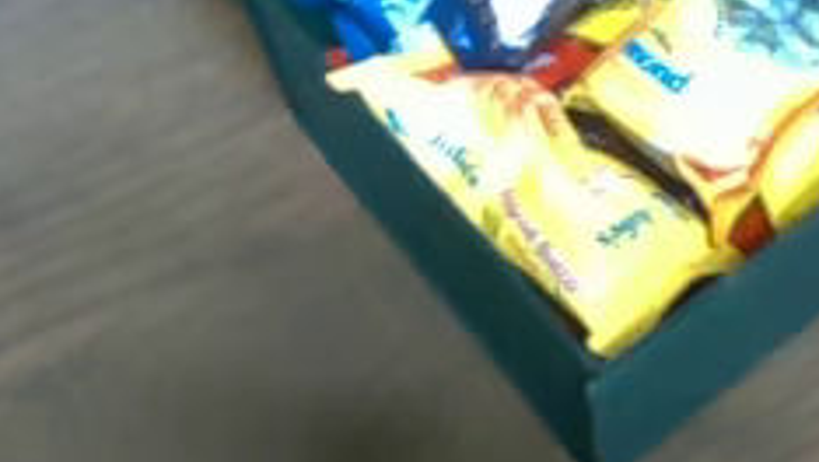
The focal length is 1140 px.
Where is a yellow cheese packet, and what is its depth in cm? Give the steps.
Location: (575, 218)
Opposite edges: (476, 222), (571, 129)
Size in pixels = sqrt((571 - 476)^2 + (222 - 129)^2) = 133 px
Real size ≈ 3.8 cm
Depth = focal length * real size / size in pixels = 1140 * 3.8 / 133 = 32.6 cm
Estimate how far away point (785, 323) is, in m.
0.351
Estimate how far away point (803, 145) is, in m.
0.341
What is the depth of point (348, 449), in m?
0.362
